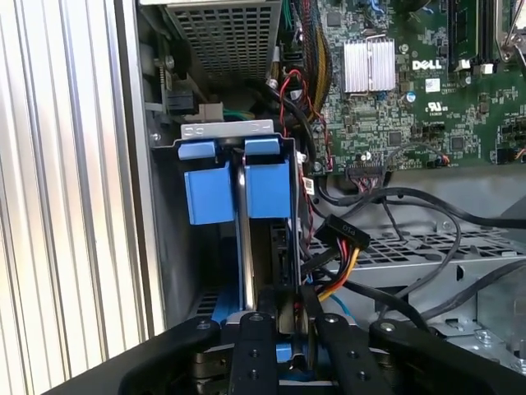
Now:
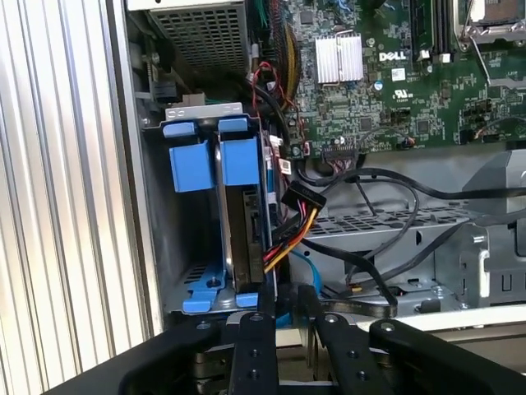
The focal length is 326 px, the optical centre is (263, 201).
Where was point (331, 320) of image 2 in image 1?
on the gripper
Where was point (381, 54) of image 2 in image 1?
[415, 62]
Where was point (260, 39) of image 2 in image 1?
[282, 41]
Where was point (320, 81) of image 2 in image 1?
[347, 90]
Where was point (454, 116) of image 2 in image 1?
[491, 133]
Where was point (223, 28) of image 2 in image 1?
[251, 29]
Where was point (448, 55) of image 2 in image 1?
[490, 65]
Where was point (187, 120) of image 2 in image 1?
[207, 139]
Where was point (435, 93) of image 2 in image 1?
[471, 107]
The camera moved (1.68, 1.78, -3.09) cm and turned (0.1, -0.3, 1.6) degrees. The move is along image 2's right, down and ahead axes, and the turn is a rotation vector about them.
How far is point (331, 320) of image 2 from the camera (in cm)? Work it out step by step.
Match in image 1: it moves with the camera, so can't triangulate
Depth ≈ 11.5 cm
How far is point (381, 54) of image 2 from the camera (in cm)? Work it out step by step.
Match in image 1: (415, 62)
Lens distortion: small
Without the rotation = (415, 62) rotated by (-0.1, 0.3, -1.6) degrees = (413, 58)
Disparity in x = 413 - 381 = 32 px
Pixels from centre = 413 - 263 = 150 px
Depth = (focal length · move right - pixels from centre · move ahead) / disparity = (326 · 1.68 - 150 · (-3.09)) / 32 = (547.68 - (-463.5)) / 32 = 1011.18 / 32 = 31.6 cm
